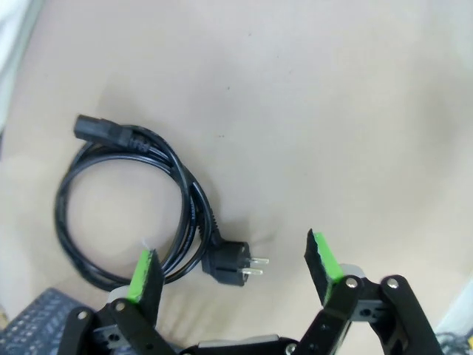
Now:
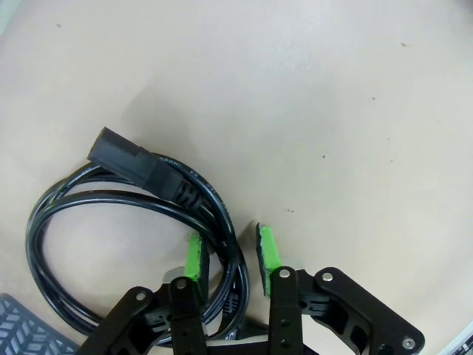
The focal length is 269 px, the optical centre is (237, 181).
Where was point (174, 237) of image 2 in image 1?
[147, 183]
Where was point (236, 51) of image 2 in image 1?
[147, 48]
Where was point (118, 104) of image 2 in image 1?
[91, 106]
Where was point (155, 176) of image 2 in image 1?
[111, 132]
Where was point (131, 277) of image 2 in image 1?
[129, 228]
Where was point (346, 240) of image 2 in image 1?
[279, 149]
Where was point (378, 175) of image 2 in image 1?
[280, 88]
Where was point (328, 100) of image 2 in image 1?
[214, 52]
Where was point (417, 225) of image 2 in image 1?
[348, 120]
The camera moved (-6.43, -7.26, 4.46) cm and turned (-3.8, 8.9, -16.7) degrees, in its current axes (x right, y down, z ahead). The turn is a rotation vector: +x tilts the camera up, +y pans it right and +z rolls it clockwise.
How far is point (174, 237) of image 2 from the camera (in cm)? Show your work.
Match in image 1: (147, 183)
Lens distortion: small
With the camera's turn undone = (147, 183) rotated by (3.8, -8.9, 16.7) degrees = (104, 131)
Parallax in y = 131 − 237 = -106 px
Pixels from centre = 131 − 181 = -50 px
Depth = (focal length × move down − pixels from centre × move ahead) / parallax = (269 × (-7.26) − (-50) × 4.46) / (-106) = (-1952.94 − (-223)) / (-106) = -1729.94 / (-106) = 16.3 cm
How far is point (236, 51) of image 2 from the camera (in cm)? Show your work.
Match in image 1: (147, 48)
Lens distortion: too large to triangulate
Estimated depth ≈ 12.6 cm
